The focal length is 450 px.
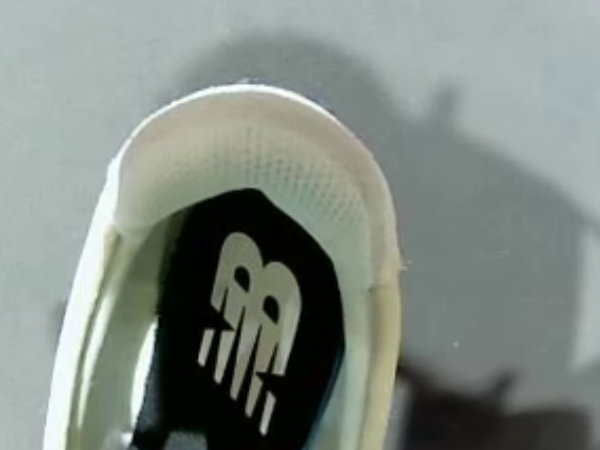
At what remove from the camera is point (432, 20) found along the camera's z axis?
0.20 meters

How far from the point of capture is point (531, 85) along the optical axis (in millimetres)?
204

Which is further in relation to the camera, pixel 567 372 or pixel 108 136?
pixel 567 372

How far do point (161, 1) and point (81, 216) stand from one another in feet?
0.34

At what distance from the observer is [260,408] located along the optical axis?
0.443ft

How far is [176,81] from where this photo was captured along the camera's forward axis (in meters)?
0.18

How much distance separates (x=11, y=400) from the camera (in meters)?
0.16

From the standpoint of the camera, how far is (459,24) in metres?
0.20

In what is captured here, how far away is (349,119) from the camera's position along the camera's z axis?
0.19 metres

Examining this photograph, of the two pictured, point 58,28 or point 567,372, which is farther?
point 567,372

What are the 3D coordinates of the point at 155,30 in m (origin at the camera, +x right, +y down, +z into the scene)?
(-0.057, -0.088, 0.177)

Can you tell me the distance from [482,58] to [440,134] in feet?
0.17

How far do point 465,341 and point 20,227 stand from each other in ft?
0.66

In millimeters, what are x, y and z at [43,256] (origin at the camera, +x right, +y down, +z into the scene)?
(-105, 10, 164)

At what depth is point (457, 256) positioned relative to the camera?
19.1cm

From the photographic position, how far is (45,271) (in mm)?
163

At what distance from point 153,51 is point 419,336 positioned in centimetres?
16.6

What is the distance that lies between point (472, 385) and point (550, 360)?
5.0cm

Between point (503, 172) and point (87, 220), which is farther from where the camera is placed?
point (503, 172)

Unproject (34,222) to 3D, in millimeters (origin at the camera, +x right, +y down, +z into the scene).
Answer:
(-109, -5, 164)

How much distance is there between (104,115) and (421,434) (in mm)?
197
